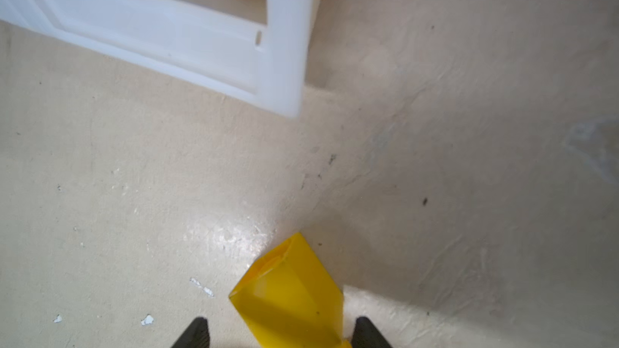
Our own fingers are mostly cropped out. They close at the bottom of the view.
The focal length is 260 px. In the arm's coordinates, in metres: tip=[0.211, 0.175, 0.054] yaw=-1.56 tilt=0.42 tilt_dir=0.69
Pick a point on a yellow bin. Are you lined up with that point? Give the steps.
Yellow bin: pixel (286, 298)
Where the gripper would land: (285, 319)
Offset right in the image ≈ 0.001 m
Offset up in the image ≈ 0.009 m
Image right, in the arm's axes = (cos(yaw), sin(yaw)) = (cos(-1.56), sin(-1.56)) = (0.011, -1.000)
Image up, in the arm's axes = (-sin(yaw), cos(yaw)) = (1.000, 0.011)
Move = offset right × image right + offset up × image up = 0.001 × (0.011, -1.000) + 0.009 × (1.000, 0.011) = (0.009, -0.001) m
Goal = tip + move = (0.211, 0.175) + (0.009, -0.001) = (0.220, 0.174) m
Length of the move = √(0.009² + (-0.001)²) = 0.009 m
Lined up (within 0.02 m)? 0.009 < 0.02, so yes
